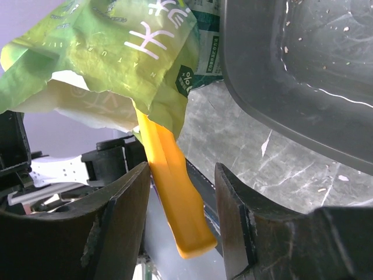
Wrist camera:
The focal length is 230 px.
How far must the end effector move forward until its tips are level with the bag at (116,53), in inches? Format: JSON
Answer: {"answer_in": 3.1}
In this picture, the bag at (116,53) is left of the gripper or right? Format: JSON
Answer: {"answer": "left"}
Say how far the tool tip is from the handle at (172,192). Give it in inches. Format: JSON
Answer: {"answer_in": 0.8}
